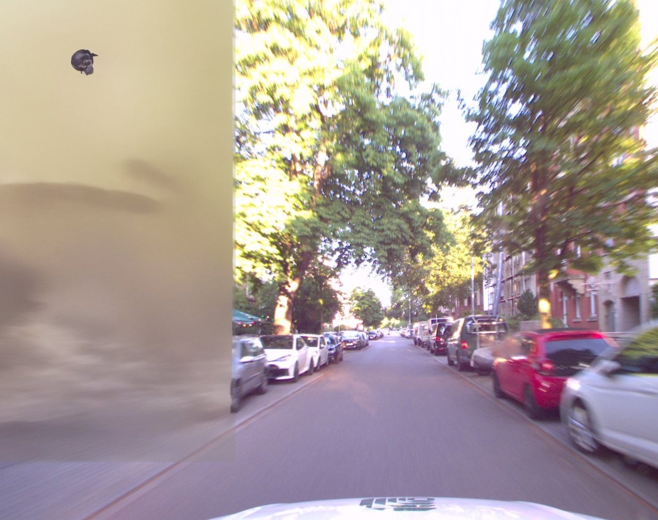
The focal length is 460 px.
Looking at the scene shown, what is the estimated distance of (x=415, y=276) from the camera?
1649 inches

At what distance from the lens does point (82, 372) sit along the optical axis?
1290 centimetres

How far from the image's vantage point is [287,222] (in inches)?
644

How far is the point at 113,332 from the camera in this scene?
25724 mm

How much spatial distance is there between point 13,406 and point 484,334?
12.8 meters

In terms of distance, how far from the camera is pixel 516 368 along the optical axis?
7.63 m

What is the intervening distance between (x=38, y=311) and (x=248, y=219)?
11640 millimetres

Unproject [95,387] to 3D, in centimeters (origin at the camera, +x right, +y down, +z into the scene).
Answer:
(-611, 339, 1288)

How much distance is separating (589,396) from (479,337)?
10.8 m

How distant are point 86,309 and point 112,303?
2.16 m

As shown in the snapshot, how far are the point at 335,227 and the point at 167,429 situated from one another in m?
11.8

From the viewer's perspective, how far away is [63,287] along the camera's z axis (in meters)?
22.5

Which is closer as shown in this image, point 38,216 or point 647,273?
point 38,216

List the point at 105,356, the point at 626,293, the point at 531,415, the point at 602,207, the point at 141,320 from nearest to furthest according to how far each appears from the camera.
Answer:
the point at 531,415, the point at 602,207, the point at 105,356, the point at 626,293, the point at 141,320

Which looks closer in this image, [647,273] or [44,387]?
[44,387]

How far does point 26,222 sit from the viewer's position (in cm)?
1017

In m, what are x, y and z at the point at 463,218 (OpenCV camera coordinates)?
(4.17, -1.24, 13.88)

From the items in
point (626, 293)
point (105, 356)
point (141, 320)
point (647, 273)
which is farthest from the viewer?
point (141, 320)

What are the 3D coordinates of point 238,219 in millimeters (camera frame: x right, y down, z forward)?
(-2728, -1207, 15372)

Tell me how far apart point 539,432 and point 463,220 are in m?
8.75

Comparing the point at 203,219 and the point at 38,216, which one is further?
the point at 203,219

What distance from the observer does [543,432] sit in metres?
6.02

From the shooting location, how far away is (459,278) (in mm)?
40476
